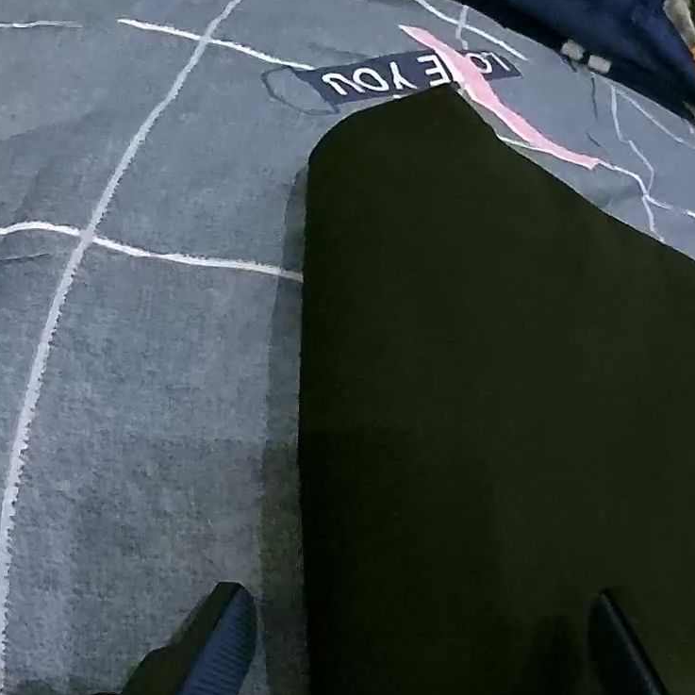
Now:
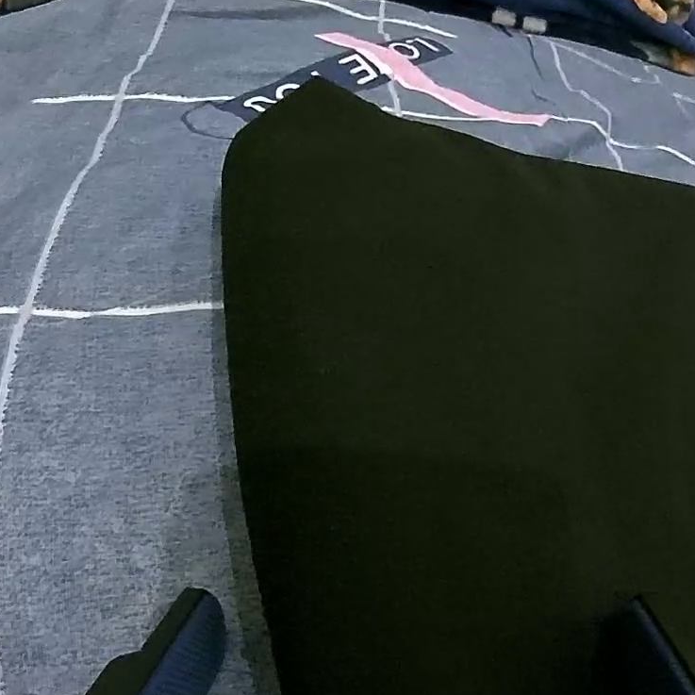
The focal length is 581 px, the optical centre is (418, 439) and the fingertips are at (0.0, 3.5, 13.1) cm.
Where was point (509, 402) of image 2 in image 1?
[542, 435]
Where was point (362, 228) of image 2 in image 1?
[436, 241]
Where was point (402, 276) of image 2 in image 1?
[466, 296]
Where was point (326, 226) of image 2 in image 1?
[403, 230]
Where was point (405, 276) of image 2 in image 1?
[468, 297]
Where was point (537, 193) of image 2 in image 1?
[604, 248]
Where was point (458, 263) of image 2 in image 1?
[517, 296]
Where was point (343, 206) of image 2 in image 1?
[421, 215]
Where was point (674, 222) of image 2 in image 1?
out of view
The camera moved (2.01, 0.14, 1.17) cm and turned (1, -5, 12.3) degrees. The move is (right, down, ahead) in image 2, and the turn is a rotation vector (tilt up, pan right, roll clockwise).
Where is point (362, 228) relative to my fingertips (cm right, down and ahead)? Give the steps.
Same point in image 1: (436, 241)
Lens distortion: small
Corrected for the turn = (436, 241) rotated by (-1, 5, -12.3) degrees = (445, 247)
Disparity in x = 445 - 362 = 83 px
Pixels from centre = 445 - 418 = 27 px
Depth = (focal length · move right - pixels from centre · move ahead) / disparity = (581 · 2.01 - 27 · 1.17) / 83 = (1167.81 - 31.59) / 83 = 1136.22 / 83 = 13.7 cm
Right of the camera ≈ -1.4 cm
Down from the camera ≈ -5.2 cm
From the fingertips = (right, down, depth) - fingertips = (-1.4, -5.2, 13.7) - (0.0, 3.5, 13.1) = (-1.4, -8.7, 0.6) cm
Between the fingers? no
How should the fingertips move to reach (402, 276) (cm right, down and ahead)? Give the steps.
Same point in image 1: (466, 296)
Lens distortion: small
Corrected for the turn = (466, 296) rotated by (-1, 5, -12.3) degrees = (486, 293)
Disparity in x = 486 - 402 = 84 px
Pixels from centre = 486 - 418 = 68 px
Depth = (focal length · move right - pixels from centre · move ahead) / disparity = (581 · 2.01 - 68 · 1.17) / 84 = (1167.81 - 79.56) / 84 = 1088.25 / 84 = 13.0 cm
Right of the camera ≈ -0.4 cm
Down from the camera ≈ -3.8 cm
From the fingertips = (right, down, depth) - fingertips = (-0.4, -3.8, 13.0) - (0.0, 3.5, 13.1) = (-0.4, -7.3, -0.1) cm
Between the fingers? no
